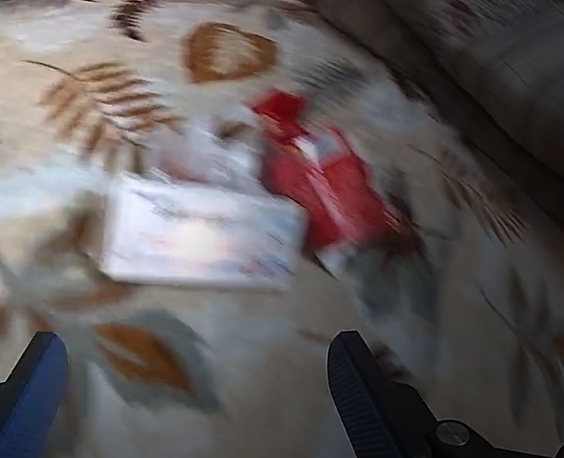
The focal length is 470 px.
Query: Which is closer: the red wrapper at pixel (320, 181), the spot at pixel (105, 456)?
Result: the spot at pixel (105, 456)
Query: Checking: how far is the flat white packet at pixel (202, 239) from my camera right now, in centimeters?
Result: 25.3cm
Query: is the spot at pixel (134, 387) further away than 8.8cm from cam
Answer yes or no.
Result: yes
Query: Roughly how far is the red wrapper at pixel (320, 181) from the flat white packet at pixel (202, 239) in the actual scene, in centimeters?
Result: 10.7cm
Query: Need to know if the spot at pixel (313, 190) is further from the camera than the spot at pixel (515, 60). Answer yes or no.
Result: no
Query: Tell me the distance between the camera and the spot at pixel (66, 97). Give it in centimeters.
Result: 31.7cm
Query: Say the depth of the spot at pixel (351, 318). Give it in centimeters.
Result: 30.1cm
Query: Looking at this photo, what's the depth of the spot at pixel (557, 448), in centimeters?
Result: 29.4cm
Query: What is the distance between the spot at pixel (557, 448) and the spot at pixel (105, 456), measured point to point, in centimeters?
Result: 32.4cm
